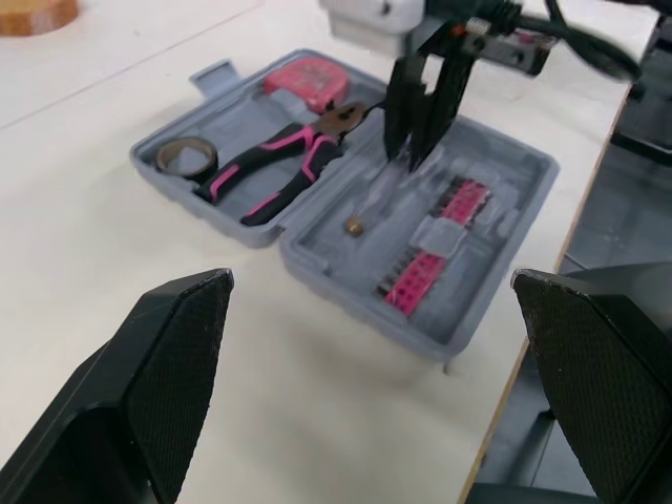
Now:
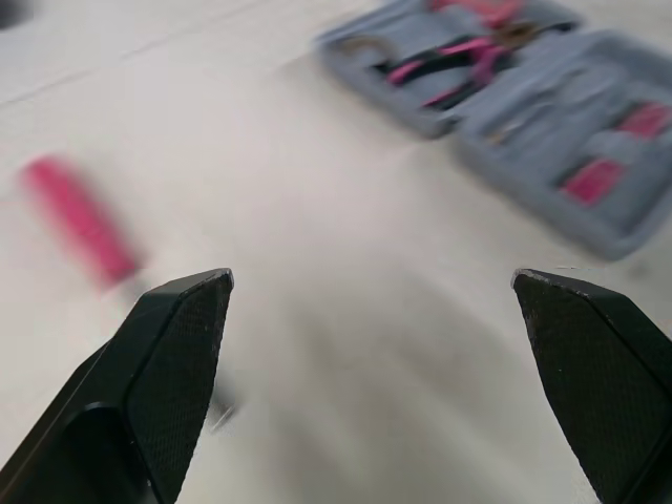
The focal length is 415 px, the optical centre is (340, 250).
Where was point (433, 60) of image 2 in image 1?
[259, 158]
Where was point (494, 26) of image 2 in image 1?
[318, 112]
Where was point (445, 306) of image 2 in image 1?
[268, 459]
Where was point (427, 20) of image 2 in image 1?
[256, 110]
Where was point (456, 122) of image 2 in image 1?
[282, 229]
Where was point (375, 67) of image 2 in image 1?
[197, 177]
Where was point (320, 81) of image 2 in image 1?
[140, 194]
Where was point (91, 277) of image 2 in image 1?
out of view
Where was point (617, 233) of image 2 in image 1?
[441, 334]
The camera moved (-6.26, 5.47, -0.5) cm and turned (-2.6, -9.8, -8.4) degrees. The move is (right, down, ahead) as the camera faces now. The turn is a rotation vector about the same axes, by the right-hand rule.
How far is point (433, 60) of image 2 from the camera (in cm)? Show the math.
Match in image 1: (259, 158)
Lens distortion: small
Corrected for the turn = (259, 158) rotated by (2.6, 9.8, 8.4) degrees = (346, 134)
Disparity in x = 346 - 433 = -87 px
Pixels from centre = 346 - 340 = 6 px
Depth = (focal length × move right - pixels from centre × move ahead) / disparity = (415 × (-6.26) - 6 × (-0.5)) / (-87) = (-2597.9 - (-3)) / (-87) = -2594.9 / (-87) = 29.8 cm
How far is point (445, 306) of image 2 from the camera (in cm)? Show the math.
Match in image 1: (268, 459)
Lens distortion: small
Corrected for the turn = (268, 459) rotated by (2.6, 9.8, 8.4) degrees = (313, 425)
Disparity in x = 313 - 445 = -132 px
Pixels from centre = 313 - 340 = -27 px
Depth = (focal length × move right - pixels from centre × move ahead) / disparity = (415 × (-6.26) - (-27) × (-0.5)) / (-132) = (-2597.9 - 13.5) / (-132) = -2611.4 / (-132) = 19.8 cm
